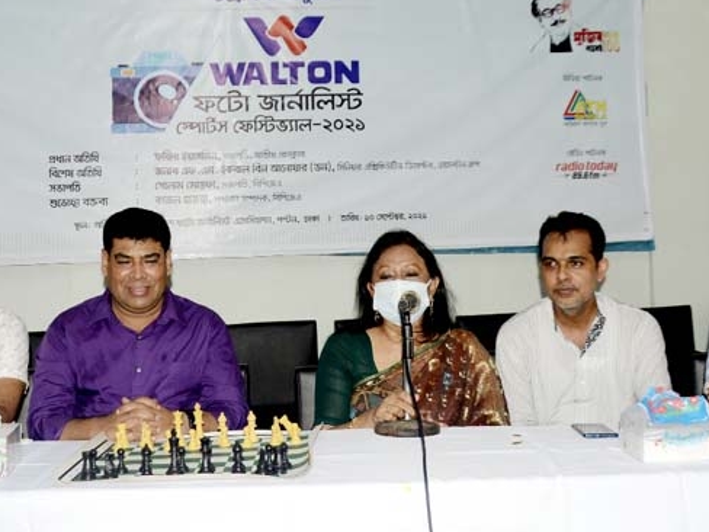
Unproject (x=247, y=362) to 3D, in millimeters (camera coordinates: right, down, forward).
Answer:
(-404, 366, 3587)

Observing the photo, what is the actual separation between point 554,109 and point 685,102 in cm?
66

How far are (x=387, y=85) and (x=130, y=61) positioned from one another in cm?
112

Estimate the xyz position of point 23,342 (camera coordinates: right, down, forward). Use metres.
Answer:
(-1.01, 0.23, 2.84)

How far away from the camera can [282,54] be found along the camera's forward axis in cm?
411

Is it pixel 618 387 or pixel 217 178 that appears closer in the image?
pixel 618 387

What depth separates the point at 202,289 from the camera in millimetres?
4217

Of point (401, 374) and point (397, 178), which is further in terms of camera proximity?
point (397, 178)

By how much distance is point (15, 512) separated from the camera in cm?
176

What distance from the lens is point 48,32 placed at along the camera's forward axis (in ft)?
13.0

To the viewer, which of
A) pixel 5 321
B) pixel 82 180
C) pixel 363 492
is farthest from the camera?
pixel 82 180

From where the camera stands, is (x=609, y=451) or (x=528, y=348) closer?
(x=609, y=451)

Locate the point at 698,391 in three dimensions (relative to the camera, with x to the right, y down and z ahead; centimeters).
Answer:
(125, 46, 362)

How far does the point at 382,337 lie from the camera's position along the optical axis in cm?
296

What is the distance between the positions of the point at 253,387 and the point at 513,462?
1.73 metres

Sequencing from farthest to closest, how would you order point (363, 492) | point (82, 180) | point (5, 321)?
point (82, 180) > point (5, 321) > point (363, 492)

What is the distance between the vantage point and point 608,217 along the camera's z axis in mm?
4338

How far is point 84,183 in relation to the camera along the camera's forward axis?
3987 millimetres

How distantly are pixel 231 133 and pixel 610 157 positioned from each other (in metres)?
1.68

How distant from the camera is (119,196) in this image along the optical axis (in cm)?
401

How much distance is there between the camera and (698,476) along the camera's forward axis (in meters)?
1.90

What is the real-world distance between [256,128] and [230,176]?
9.3 inches

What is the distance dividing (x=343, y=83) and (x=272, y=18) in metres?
0.42
